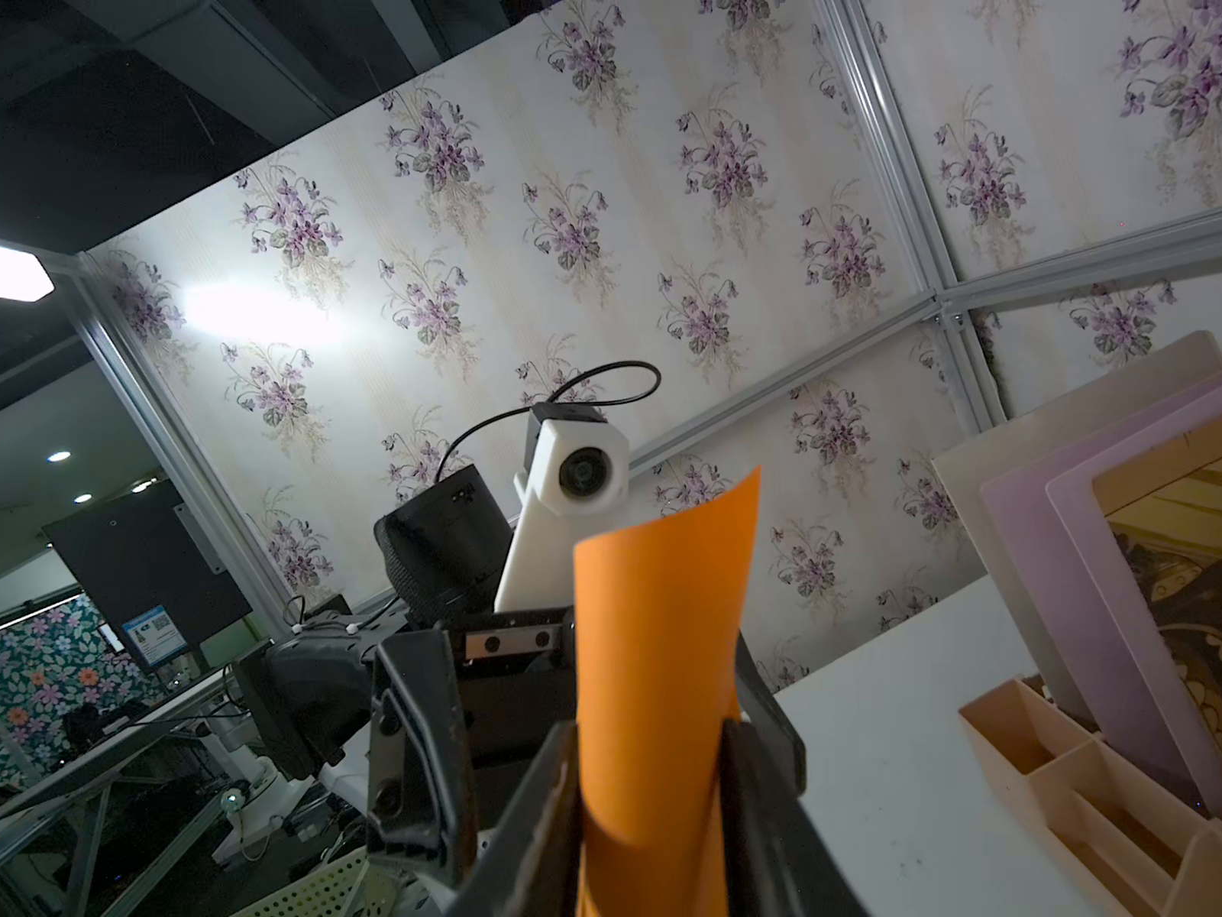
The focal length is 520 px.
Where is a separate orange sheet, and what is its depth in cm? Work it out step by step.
Pixel: (662, 575)
Edges: (578, 693), (735, 693)
Apparent size = 735 - 578 = 157 px
Real size: about 2.6 cm
Distance from the camera = focal length * real size / apparent size = 520 * 2.6 / 157 = 8.6 cm
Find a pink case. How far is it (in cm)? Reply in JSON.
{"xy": [1100, 552], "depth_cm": 34.0}
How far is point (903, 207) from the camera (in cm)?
72.9
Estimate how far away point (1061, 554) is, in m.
0.38
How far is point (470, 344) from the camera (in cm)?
72.4
